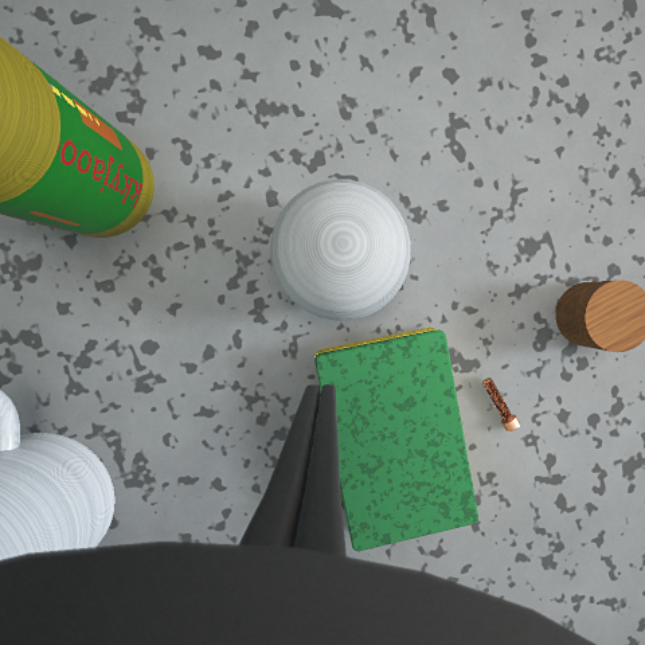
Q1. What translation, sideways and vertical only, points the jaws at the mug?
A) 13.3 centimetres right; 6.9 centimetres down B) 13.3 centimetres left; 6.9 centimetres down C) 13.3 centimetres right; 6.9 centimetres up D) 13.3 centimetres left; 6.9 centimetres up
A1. B)

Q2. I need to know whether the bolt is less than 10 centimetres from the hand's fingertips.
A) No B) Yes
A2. A)

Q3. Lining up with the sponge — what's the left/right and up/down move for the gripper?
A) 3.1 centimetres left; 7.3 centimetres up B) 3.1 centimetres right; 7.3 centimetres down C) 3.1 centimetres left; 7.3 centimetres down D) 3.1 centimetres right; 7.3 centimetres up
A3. B)

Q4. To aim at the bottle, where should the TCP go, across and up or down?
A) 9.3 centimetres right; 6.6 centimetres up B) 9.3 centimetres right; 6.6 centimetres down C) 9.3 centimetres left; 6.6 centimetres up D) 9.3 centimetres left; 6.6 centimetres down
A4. C)

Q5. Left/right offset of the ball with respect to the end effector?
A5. 0.4 centimetres right

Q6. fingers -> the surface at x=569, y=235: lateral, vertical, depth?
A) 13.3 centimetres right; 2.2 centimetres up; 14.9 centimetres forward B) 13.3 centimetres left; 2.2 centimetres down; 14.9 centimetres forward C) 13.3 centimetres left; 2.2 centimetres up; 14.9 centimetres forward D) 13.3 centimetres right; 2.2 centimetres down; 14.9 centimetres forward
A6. A)

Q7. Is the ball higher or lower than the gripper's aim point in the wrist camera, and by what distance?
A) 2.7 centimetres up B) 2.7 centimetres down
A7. A)

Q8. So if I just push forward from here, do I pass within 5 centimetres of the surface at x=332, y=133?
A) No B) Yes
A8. A)

